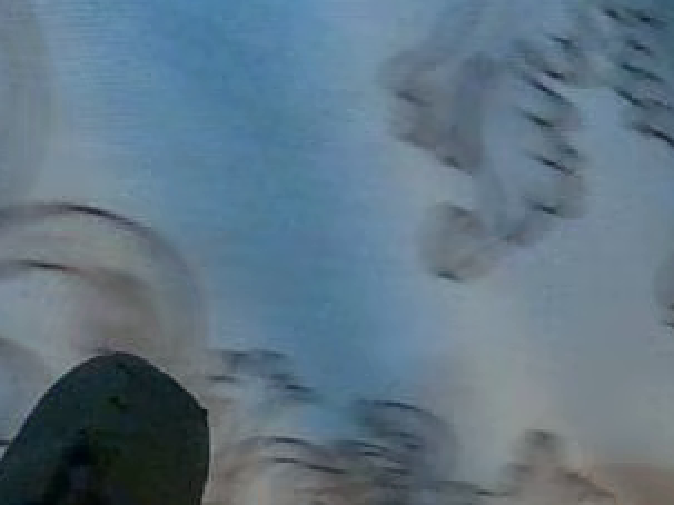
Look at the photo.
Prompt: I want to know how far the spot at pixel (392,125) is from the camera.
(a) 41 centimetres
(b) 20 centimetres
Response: (b)

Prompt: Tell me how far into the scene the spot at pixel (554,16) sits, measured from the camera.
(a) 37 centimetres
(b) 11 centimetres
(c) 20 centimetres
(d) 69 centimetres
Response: (c)

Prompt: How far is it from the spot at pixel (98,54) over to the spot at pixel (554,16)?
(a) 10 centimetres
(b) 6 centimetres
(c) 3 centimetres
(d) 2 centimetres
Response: (a)

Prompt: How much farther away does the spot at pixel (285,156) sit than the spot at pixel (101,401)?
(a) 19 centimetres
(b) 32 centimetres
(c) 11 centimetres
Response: (c)

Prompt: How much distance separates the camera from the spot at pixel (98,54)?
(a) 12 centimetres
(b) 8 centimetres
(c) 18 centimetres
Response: (c)

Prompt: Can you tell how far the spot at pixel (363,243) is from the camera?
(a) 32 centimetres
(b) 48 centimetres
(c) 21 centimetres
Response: (c)

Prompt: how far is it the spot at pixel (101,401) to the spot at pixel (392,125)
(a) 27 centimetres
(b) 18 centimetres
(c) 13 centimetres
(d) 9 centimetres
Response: (c)

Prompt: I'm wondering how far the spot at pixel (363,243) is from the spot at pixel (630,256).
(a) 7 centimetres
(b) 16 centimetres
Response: (a)

